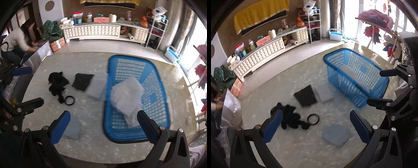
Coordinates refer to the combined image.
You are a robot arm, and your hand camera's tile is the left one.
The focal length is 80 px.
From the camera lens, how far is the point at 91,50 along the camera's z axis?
115.0cm

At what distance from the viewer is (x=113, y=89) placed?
25.3 cm

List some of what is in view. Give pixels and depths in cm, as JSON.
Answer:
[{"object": "crumpled black garment", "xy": [57, 82], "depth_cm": 29.4}, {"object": "blue-grey folded cloth", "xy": [72, 127], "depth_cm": 24.0}, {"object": "blue plastic basket", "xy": [160, 82], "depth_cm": 18.6}, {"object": "white cabinet", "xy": [103, 32], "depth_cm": 117.9}, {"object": "folded black cloth", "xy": [83, 83], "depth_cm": 32.3}, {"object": "round marble table", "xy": [90, 146], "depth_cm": 20.9}]

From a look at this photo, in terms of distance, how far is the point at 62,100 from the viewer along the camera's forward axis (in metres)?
0.287

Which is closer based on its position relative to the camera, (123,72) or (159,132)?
(159,132)

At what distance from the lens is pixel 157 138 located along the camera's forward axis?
0.169 ft

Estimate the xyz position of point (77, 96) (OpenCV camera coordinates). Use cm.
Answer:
(-10.8, 3.1, 30.4)

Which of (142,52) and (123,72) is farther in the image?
(142,52)

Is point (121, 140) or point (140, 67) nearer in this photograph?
point (121, 140)

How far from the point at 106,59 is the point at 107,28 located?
112.5 centimetres

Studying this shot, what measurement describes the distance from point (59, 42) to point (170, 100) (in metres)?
1.703

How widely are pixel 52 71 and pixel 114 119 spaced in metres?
0.409

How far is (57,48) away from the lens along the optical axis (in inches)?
46.11

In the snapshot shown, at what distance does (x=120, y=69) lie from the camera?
0.276 m

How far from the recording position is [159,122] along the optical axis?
159mm

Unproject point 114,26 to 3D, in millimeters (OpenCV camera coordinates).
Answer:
(181, -1074, 1061)

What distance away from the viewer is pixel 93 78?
347 millimetres

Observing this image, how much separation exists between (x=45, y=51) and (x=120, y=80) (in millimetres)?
1081
